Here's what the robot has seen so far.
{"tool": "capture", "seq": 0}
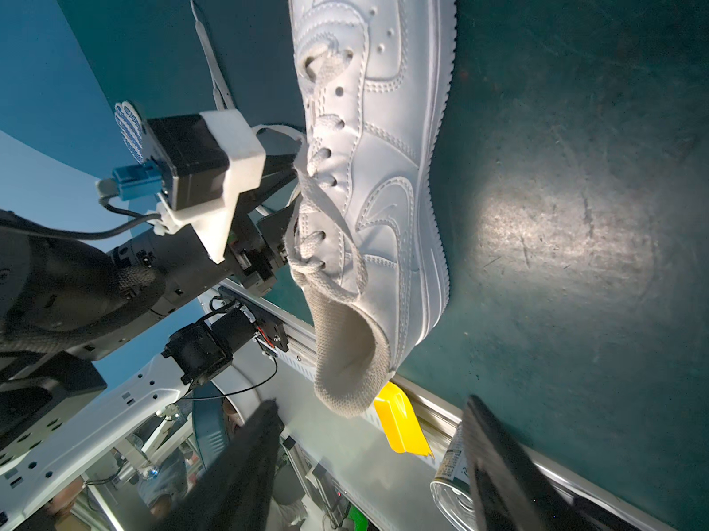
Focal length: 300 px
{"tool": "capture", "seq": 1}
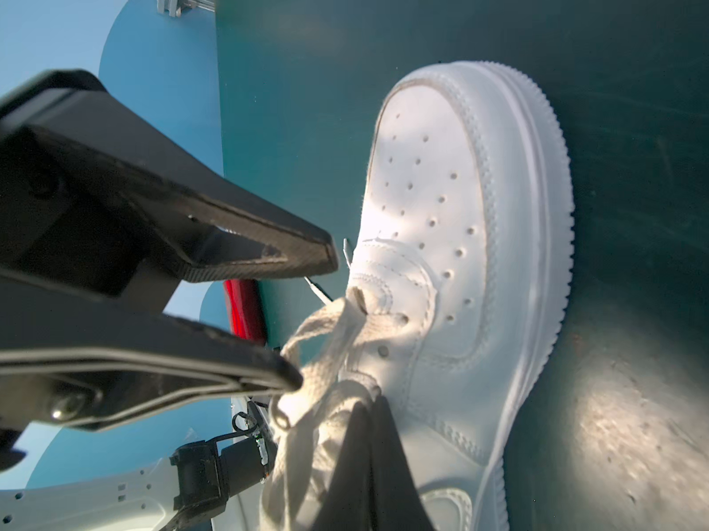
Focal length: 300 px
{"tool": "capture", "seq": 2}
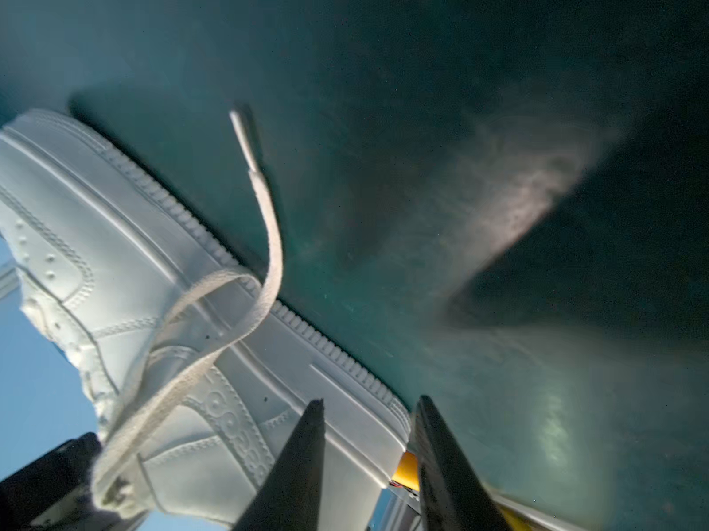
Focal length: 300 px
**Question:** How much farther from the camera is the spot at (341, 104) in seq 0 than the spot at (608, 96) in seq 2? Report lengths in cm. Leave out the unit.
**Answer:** 9.3

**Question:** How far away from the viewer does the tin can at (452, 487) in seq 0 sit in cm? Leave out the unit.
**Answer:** 27.0

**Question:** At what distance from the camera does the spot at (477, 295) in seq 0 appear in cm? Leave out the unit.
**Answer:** 22.6

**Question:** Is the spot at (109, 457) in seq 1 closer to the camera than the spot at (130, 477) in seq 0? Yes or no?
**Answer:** yes

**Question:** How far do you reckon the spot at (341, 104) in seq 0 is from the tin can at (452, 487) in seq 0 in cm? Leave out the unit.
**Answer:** 29.8

